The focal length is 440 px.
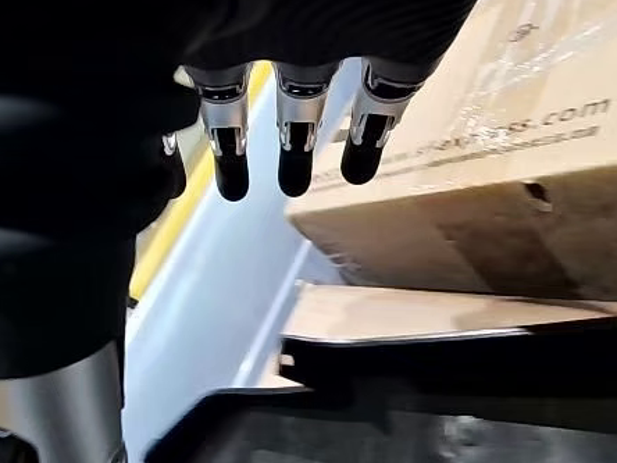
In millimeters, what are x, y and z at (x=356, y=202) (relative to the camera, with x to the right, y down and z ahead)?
(27, -16, 255)

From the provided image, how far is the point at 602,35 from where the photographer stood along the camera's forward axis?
19.6cm

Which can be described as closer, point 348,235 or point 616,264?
point 616,264

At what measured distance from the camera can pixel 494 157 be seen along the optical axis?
7.87 inches

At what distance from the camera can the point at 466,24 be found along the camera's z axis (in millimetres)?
280

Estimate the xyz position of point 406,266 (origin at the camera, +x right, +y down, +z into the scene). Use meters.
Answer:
(0.060, 0.022, 0.275)

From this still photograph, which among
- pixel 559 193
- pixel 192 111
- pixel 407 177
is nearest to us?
pixel 192 111

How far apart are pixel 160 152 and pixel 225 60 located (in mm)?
35

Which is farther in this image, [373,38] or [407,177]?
[407,177]

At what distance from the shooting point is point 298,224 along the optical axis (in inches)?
12.18

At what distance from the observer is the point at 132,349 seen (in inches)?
10.09

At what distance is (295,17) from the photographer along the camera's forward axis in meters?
0.073

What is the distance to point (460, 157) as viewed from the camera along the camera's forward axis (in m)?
0.215

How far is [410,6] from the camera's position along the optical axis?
0.075 m

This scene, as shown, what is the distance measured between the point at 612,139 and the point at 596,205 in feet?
0.078

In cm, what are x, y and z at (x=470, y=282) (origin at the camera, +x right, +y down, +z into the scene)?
(9.0, 2.9, 25.4)

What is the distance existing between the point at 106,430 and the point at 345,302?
0.806ft

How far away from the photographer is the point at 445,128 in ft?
0.778

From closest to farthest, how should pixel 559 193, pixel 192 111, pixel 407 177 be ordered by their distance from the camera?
pixel 192 111 → pixel 559 193 → pixel 407 177

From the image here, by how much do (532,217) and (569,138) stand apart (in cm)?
3.4

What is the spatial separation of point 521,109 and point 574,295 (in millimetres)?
92

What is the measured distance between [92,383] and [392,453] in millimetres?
147
